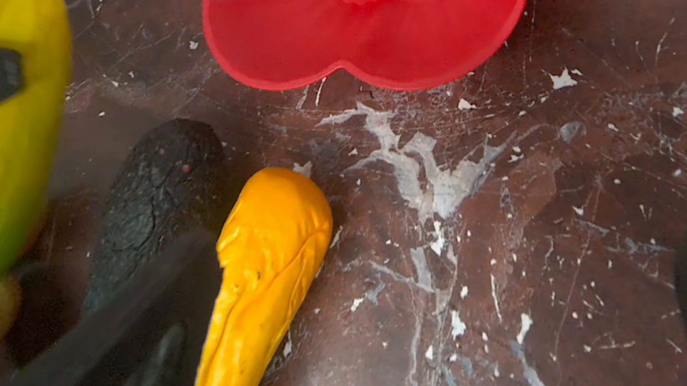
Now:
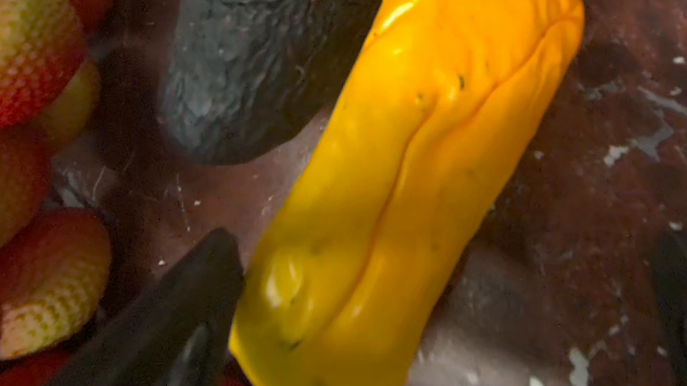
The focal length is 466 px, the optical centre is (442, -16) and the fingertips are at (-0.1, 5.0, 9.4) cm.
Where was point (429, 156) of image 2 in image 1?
[240, 319]
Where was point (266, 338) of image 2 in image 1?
out of view
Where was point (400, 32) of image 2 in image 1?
[227, 251]
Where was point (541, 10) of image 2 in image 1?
[302, 230]
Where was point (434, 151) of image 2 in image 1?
[243, 316]
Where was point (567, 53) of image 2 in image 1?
[319, 250]
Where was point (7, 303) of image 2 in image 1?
out of view
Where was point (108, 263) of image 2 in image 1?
out of view
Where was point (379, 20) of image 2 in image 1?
[217, 245]
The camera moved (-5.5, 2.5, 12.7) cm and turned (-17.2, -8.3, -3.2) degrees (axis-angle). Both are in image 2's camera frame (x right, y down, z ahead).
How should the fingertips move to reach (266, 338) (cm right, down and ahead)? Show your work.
Match in image 1: out of view, so can't triangulate
Estimated depth ≈ 9.1 cm
Right of the camera ≈ -3.4 cm
Down from the camera ≈ 6.4 cm
Offset = (right, down, depth) − fingertips = (-3.4, 6.4, 9.1) − (-0.1, 5.0, 9.4) = (-3.3, 1.4, -0.3) cm
If I closed now, would that point be between the fingertips? maybe
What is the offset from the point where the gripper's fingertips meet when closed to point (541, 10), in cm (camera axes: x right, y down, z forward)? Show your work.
Match in image 1: (302, 230)
Lens distortion: small
With the camera's turn undone = (302, 230) rotated by (17.2, 8.3, 3.2) degrees = (375, 62)
Disparity in x = 375 − 541 = -166 px
Pixels from centre = 375 − 442 = -67 px
Depth = (focal length × move right − pixels from centre × move ahead) / disparity = (466 × (-5.5) − (-67) × 12.7) / (-166) = (-2563 − (-850.9)) / (-166) = -1712.1 / (-166) = 10.3 cm
Right of the camera = (x − centre x) × depth / focal length = (541 − 442) × 10.3 / 466 = 2.2 cm
Down from the camera = (y − centre y) × depth / focal length = (10 − (-16)) × 10.3 / 466 = 0.6 cm
Offset = (right, down, depth) − fingertips = (2.2, 0.6, 10.3) − (-0.1, 5.0, 9.4) = (2.3, -4.4, 0.9) cm
If I closed now, would that point be between the fingertips? no
